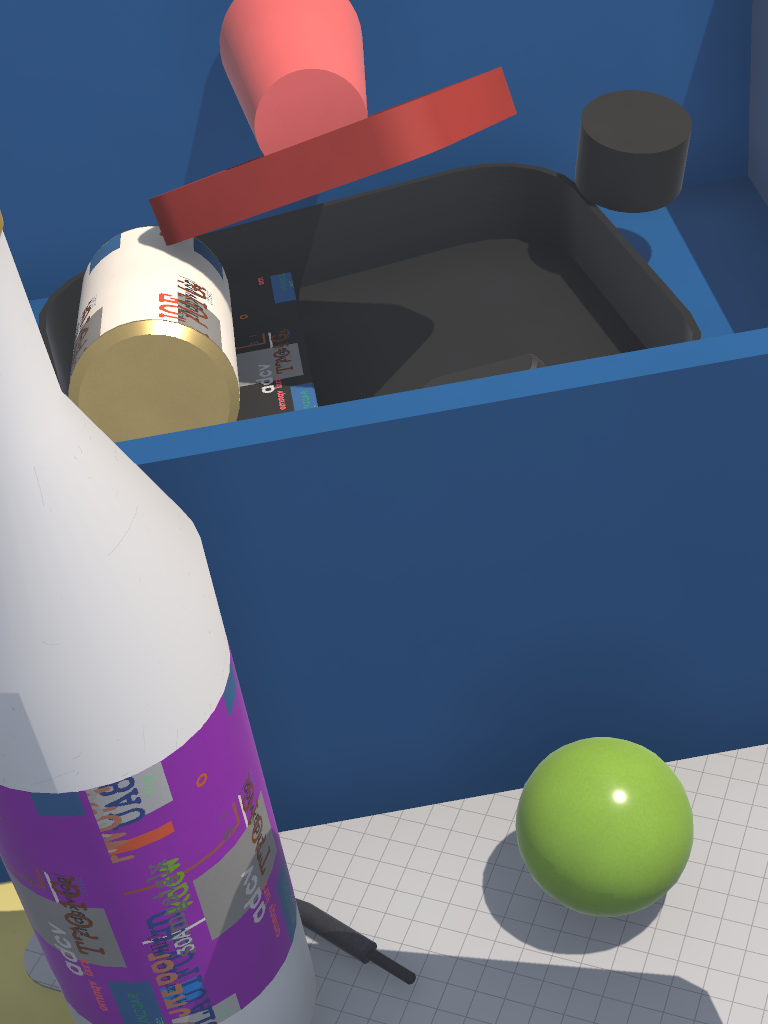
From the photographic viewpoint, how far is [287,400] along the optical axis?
69.2cm

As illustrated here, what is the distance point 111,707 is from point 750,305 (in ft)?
1.590

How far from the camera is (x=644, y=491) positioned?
485mm

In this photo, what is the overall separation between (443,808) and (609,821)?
9.1cm

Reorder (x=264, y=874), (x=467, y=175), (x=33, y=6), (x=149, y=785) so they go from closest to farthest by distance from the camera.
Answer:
(x=149, y=785) → (x=264, y=874) → (x=33, y=6) → (x=467, y=175)

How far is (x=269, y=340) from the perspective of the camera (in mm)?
730

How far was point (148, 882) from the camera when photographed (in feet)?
1.366

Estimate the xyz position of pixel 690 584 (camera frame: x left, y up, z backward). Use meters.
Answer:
(-0.099, -0.023, -0.513)

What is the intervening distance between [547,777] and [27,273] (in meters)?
0.470

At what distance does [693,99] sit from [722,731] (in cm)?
40.2

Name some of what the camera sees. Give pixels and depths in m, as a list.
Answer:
- can [154, 338]: 0.603 m
- plug [349, 940]: 0.517 m

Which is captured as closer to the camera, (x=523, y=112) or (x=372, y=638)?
(x=372, y=638)

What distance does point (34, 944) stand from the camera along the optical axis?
540mm

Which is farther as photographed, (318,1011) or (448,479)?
(318,1011)

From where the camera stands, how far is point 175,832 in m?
0.411

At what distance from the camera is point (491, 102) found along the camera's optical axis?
0.661 metres

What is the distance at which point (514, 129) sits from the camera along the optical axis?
2.724 ft

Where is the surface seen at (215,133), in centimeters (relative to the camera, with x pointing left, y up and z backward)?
(8.6, 19.2, -81.1)
